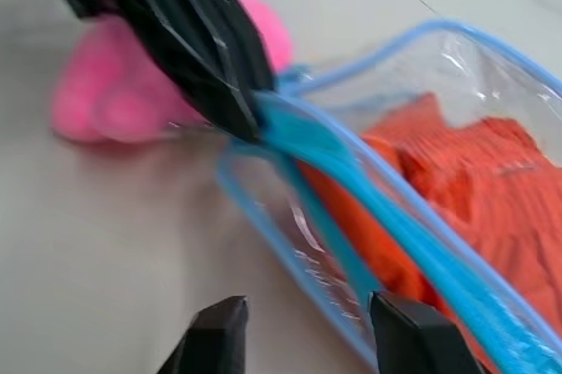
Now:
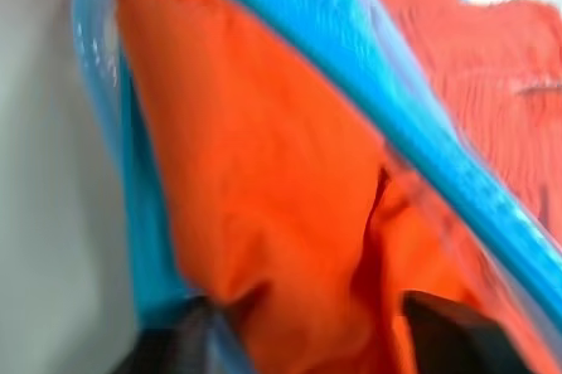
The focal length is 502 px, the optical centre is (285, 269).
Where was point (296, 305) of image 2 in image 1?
hidden
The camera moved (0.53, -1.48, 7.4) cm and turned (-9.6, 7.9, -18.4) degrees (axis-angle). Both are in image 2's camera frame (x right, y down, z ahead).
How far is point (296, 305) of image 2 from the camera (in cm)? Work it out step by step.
In image 1: hidden, so can't triangulate
Depth by eye ≈ 9.8 cm
